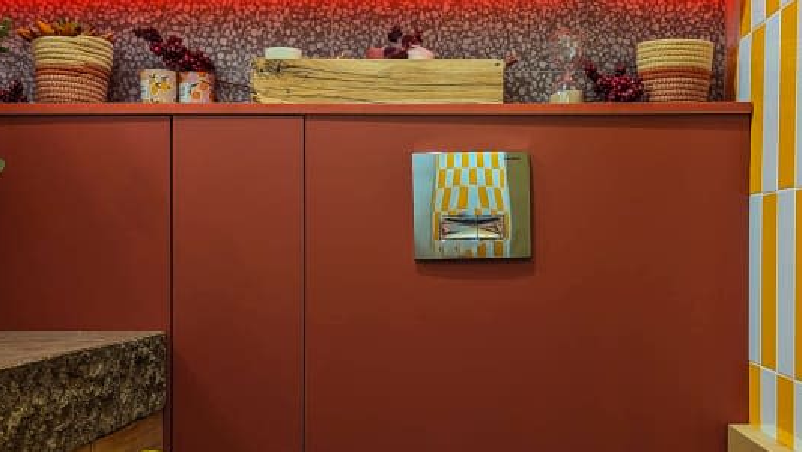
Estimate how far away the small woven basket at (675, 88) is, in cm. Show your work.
Endpoints: (641, 85), (711, 85)
Actual size ~ 14.2 cm
Size in the image = 711 - 641 = 70 px
Focal length ~ 930 px
Depth = focal length * actual size / size in the image = 930 * 14.2 / 70 = 188.7 cm
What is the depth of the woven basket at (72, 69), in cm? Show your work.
Endpoints: (32, 65), (114, 65)
Actual size ~ 16.7 cm
Size in the image = 114 - 32 = 82 px
Depth = focal length * actual size / size in the image = 930 * 16.7 / 82 = 189.4 cm
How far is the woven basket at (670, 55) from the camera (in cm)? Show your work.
Endpoints: (635, 56), (715, 53)
Actual size ~ 16.2 cm
Size in the image = sqrt((715 - 635)**2 + (56 - 53)**2) = 80 px
Depth = focal length * actual size / size in the image = 930 * 16.2 / 80 = 188.3 cm
